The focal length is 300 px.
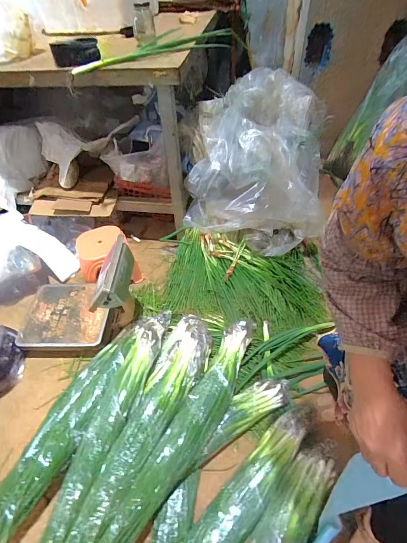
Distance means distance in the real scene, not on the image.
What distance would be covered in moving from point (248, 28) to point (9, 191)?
5.112ft

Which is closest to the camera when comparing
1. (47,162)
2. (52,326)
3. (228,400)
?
(228,400)

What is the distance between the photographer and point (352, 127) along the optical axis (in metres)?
1.64

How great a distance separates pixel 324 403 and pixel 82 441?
0.74 m

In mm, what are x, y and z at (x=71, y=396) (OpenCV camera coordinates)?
(-423, 402, 932)

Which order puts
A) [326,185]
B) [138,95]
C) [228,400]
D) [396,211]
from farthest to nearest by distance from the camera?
[326,185], [138,95], [228,400], [396,211]

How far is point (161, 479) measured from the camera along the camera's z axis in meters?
0.77

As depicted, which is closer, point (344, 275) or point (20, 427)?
point (344, 275)

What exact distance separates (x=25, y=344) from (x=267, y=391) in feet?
2.93

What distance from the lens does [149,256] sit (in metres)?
1.47

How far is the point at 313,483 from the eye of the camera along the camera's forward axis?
2.617 ft

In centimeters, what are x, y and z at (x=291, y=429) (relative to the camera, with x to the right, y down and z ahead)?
(25.8, 46.6, 87.8)

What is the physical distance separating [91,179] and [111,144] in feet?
0.62

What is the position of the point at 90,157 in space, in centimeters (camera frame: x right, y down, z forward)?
(-53.9, -53.8, 141.4)

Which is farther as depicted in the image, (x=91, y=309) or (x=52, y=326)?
(x=52, y=326)

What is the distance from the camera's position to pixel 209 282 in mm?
1194

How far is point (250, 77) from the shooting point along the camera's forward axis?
4.475 feet

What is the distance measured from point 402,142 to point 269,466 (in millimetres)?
873

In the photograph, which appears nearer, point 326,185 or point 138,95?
point 138,95

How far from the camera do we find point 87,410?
33.94 inches

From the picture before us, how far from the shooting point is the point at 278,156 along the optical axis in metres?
1.28

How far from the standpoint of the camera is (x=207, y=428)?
84.2cm

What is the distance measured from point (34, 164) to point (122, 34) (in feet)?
2.39
